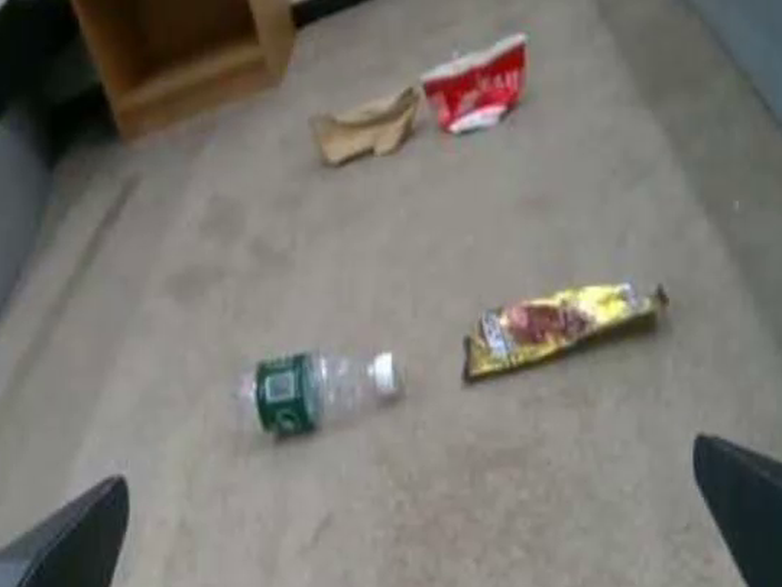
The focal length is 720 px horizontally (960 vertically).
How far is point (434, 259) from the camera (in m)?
0.924
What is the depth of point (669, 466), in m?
0.593
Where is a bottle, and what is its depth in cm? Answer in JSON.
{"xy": [321, 392], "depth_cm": 76.4}
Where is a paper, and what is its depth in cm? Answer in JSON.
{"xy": [369, 125], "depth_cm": 119.7}
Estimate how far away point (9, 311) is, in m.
1.266
